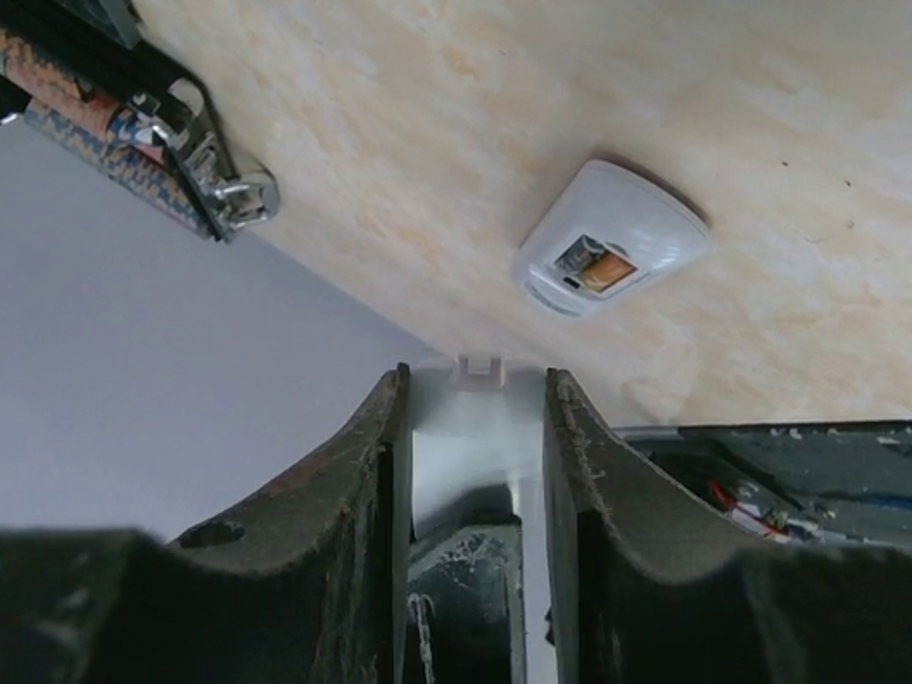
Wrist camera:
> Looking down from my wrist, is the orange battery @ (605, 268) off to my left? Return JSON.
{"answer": false}
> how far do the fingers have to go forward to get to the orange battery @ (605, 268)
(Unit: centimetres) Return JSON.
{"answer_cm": 8.8}
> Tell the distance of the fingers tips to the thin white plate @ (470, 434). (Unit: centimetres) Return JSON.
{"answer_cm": 1.2}
